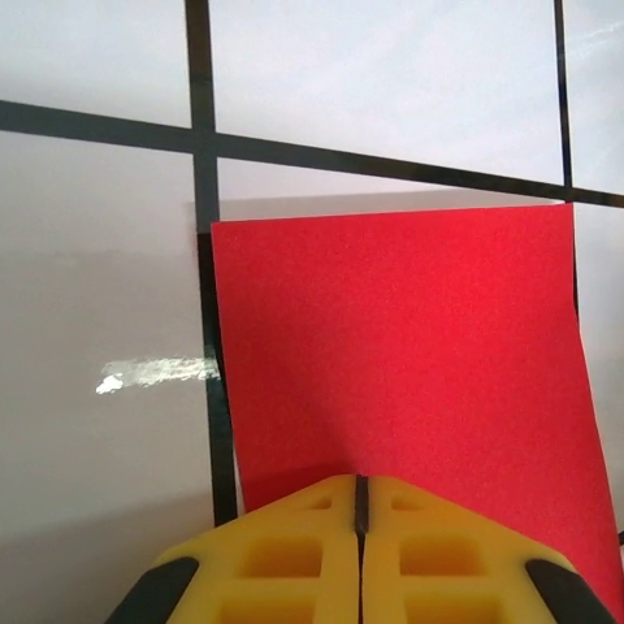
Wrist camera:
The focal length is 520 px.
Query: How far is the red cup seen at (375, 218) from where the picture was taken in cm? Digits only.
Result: no red cup in view
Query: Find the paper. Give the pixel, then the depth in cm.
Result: (408, 352), 10.3 cm
